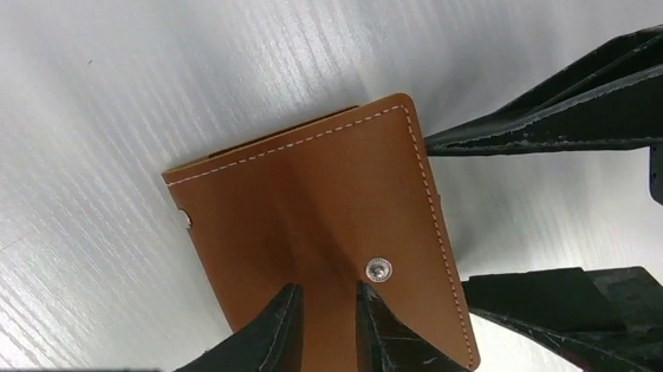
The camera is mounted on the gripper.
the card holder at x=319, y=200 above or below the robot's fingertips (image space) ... above
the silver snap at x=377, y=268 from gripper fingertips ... 2cm
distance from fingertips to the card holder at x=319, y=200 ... 3cm
